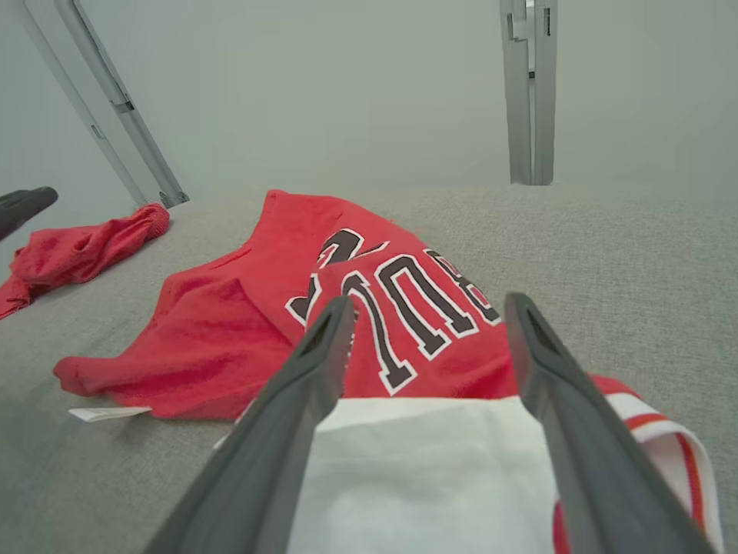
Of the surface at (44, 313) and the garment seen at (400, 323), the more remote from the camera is the surface at (44, 313).
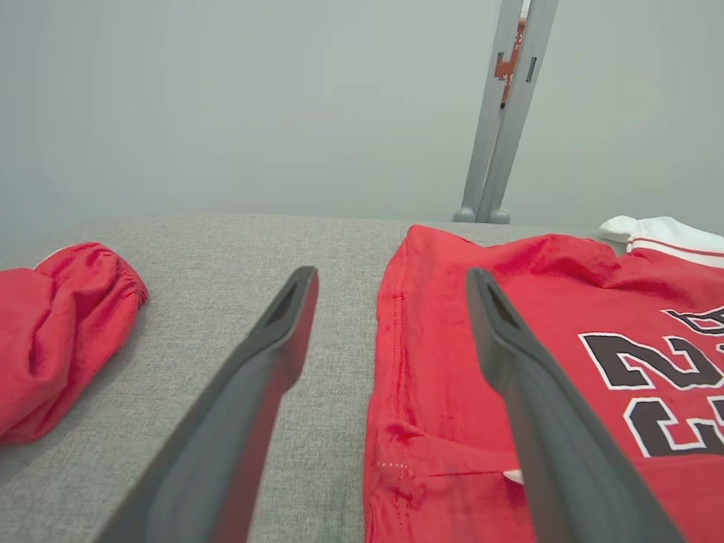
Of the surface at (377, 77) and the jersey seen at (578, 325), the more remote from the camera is the surface at (377, 77).
